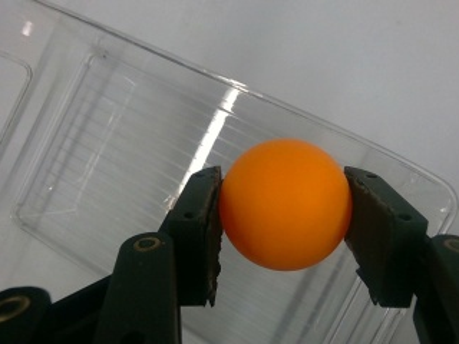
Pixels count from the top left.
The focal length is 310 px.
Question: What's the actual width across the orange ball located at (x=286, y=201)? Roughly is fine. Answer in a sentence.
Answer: From the image, the width of the orange ball located at (x=286, y=201) is estimated at 3 centimeters.

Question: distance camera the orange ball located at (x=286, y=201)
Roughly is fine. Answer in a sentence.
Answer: From where the picture was taken, the orange ball located at (x=286, y=201) is about 7 centimeters away.

